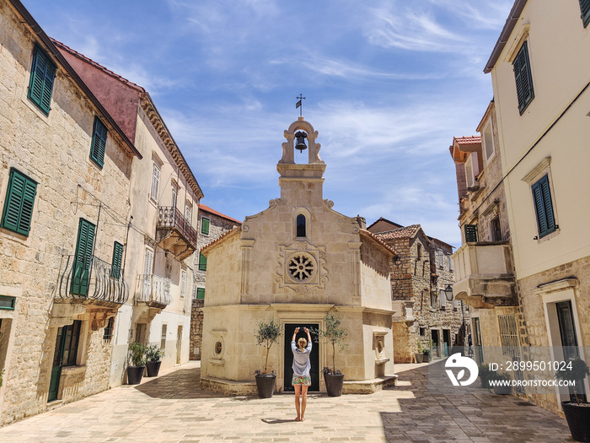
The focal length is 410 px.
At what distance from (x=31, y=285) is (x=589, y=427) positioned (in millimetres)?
11929

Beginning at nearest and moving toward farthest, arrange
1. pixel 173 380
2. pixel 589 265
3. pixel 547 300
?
pixel 589 265, pixel 547 300, pixel 173 380

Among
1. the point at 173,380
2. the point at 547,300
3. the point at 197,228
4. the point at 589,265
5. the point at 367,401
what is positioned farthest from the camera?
the point at 197,228

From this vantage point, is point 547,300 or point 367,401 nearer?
point 547,300

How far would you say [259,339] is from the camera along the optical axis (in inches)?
518

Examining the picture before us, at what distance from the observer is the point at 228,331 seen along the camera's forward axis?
14.3 meters

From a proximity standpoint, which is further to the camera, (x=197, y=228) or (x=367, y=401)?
(x=197, y=228)

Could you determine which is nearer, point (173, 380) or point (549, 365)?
point (549, 365)

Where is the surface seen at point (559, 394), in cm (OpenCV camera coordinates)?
(633, 414, 973)

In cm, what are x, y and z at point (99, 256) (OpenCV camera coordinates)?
(-624, 110, 1294)

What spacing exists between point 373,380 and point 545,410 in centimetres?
518

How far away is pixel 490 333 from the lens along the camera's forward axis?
14.7 m

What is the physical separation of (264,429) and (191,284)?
18407mm

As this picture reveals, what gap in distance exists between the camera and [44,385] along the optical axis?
1022cm

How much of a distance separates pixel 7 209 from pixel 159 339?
41.2 ft

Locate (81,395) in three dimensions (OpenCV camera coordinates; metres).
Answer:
(-6.49, 5.27, 12.34)

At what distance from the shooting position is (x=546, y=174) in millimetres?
9773

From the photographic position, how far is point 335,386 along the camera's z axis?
12914 mm

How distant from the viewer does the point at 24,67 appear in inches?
363

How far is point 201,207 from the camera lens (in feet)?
103

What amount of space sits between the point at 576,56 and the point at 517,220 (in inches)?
185

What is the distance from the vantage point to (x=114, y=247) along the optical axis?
1416 cm

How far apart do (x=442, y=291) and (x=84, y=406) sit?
27.5 metres
